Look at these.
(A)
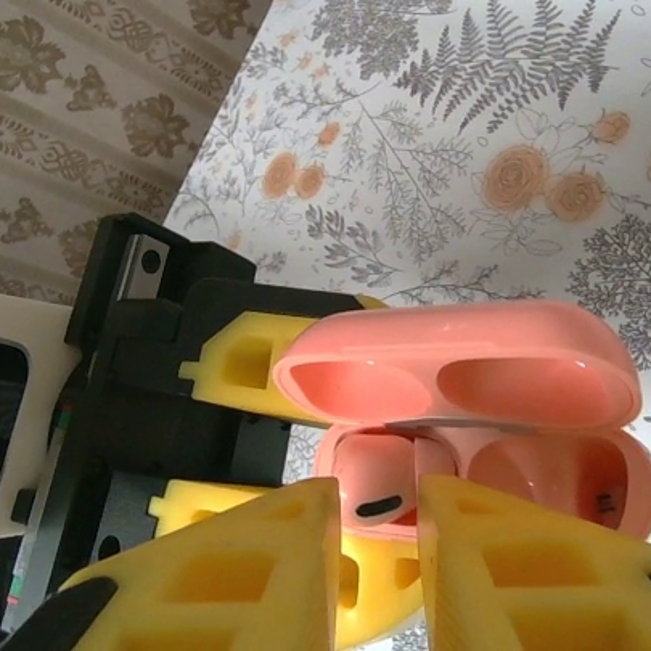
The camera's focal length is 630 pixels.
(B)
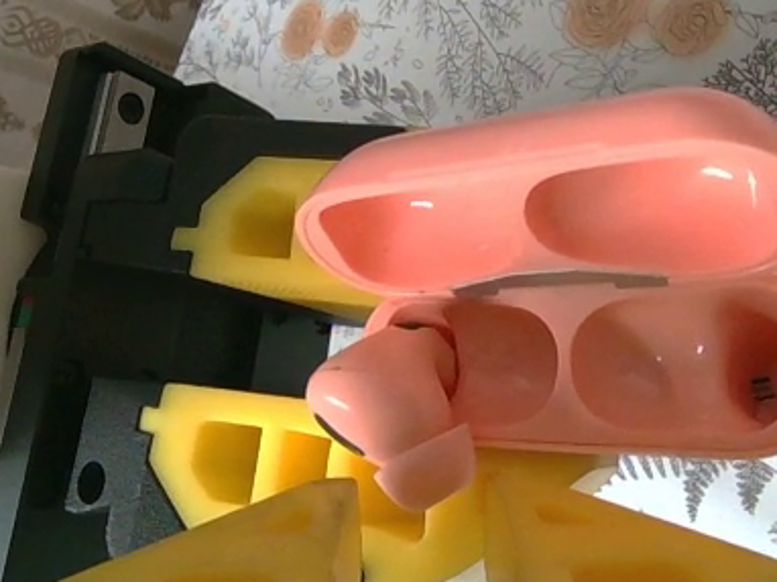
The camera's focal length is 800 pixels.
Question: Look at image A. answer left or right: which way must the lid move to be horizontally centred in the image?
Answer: left

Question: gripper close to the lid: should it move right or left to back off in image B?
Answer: left

